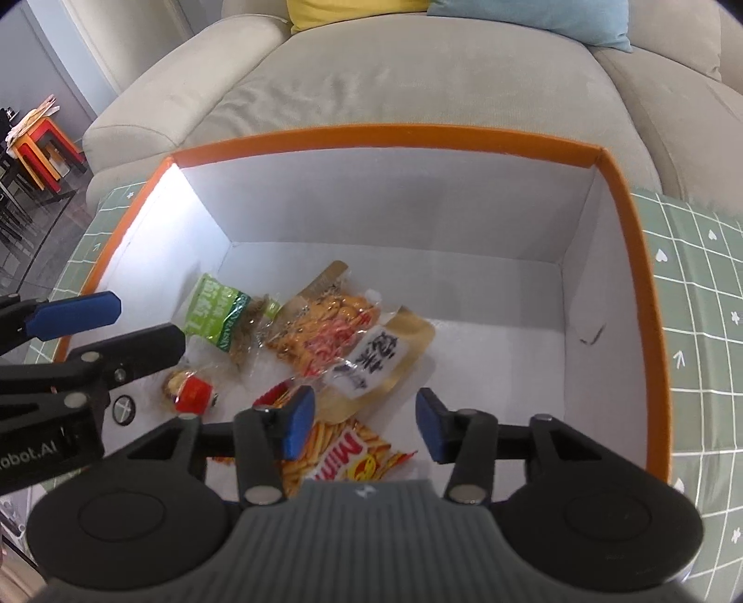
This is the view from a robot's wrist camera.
Should I advise someone starting from the green packet at pixel (223, 315) to search to the left in the image for the white label at pixel (380, 350)? -> No
After rotating this photo by 180 degrees, is the green packet at pixel (223, 315) to the left or right of the white label at pixel (380, 350)? -> Right
